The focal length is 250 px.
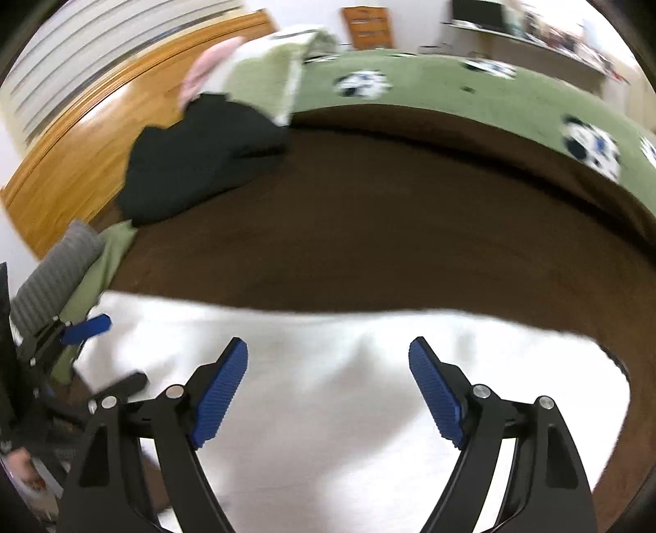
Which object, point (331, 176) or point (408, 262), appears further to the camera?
point (331, 176)

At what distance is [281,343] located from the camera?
19.6 centimetres

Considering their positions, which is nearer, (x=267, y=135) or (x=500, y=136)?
(x=500, y=136)

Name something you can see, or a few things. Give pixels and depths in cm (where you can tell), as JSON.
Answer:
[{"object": "grey knit", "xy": [53, 270]}, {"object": "green spotted blanket", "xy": [451, 94], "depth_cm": 26.3}]

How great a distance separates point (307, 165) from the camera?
0.391 metres

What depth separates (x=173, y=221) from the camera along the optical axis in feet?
1.323

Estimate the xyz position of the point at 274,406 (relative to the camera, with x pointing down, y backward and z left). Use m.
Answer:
(0.101, -0.165, 0.041)

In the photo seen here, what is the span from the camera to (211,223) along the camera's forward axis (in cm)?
35.9

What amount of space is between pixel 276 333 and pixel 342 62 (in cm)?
56.1

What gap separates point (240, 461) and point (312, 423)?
68mm

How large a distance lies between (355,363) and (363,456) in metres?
0.070

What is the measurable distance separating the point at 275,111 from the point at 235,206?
0.770 feet

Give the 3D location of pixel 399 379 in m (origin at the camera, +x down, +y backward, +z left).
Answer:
(0.076, -0.160, -0.050)

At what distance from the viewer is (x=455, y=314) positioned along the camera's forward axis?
0.577ft

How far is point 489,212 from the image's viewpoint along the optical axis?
244 mm

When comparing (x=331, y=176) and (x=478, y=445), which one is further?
(x=331, y=176)

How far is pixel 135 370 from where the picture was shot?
0.208 meters

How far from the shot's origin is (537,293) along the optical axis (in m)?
0.176
